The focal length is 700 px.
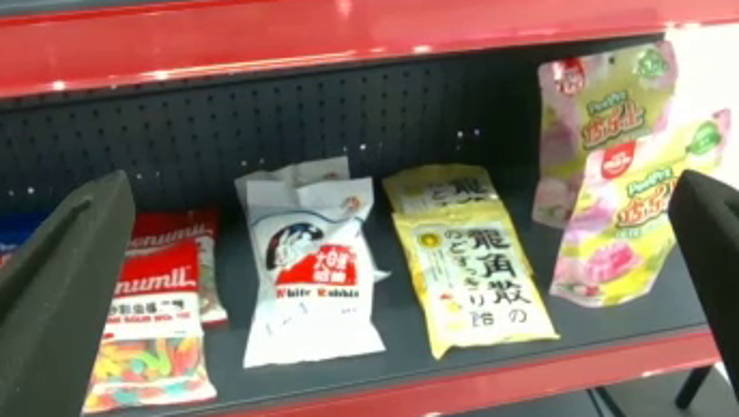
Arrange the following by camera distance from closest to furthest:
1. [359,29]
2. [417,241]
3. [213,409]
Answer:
[359,29] → [213,409] → [417,241]

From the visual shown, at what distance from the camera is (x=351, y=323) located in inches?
29.01

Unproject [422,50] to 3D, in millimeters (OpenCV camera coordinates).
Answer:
(30, -92, 413)

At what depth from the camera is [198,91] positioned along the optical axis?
0.790m

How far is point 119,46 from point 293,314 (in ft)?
1.349

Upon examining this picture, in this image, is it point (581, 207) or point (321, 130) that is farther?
point (321, 130)

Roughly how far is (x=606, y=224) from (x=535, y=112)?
0.249m

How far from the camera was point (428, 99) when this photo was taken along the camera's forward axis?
875 mm

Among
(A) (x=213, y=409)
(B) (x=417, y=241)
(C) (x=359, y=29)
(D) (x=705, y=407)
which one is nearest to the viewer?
(C) (x=359, y=29)

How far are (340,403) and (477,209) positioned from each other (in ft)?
1.034

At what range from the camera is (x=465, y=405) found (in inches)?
29.16

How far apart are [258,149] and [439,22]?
1.589ft

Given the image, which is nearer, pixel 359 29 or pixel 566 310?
pixel 359 29

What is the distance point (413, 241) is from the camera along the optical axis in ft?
2.745

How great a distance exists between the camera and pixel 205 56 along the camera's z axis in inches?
15.22

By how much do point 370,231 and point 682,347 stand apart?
14.98 inches

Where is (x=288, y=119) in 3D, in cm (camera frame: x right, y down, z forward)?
(-9.7, -10.6, 84.4)

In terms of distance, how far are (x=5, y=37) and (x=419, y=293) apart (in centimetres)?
52.2

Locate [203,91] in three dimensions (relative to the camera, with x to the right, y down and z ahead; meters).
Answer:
(-0.189, -0.132, 0.791)

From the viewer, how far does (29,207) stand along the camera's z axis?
82.6 cm

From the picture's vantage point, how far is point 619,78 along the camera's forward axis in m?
0.791

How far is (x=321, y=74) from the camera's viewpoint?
0.816 meters
